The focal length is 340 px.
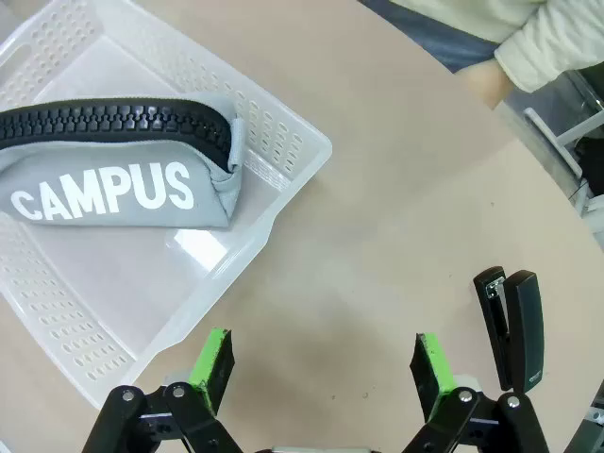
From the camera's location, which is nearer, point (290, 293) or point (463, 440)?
point (463, 440)

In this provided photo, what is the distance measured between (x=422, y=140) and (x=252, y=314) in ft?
0.640

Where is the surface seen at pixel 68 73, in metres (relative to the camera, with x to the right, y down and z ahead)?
(-0.243, -0.175, 0.281)

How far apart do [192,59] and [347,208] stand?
0.519 ft

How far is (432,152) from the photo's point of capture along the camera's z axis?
0.265 m

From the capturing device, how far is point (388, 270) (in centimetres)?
24.8

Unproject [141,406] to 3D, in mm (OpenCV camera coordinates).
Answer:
(-45, 49, 85)

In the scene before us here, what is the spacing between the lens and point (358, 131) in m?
0.268

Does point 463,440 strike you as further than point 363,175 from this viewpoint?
No

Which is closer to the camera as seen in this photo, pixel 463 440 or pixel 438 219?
pixel 463 440

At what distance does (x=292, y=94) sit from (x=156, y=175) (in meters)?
0.135

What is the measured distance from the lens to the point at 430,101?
27.3 cm

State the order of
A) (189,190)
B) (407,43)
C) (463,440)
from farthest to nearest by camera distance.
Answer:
(407,43), (189,190), (463,440)

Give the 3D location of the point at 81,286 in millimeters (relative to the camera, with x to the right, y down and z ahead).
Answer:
(-176, 40, 243)

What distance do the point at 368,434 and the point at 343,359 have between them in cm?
6.5

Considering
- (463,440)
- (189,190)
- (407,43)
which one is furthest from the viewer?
(407,43)

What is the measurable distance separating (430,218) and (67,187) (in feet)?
0.904

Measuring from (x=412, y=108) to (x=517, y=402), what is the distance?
25.3 cm

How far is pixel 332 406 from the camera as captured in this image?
0.232 m

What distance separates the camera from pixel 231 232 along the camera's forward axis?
25.4cm

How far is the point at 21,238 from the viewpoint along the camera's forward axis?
23.6 cm

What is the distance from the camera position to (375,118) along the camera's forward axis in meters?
0.270

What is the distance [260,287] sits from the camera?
0.813 ft
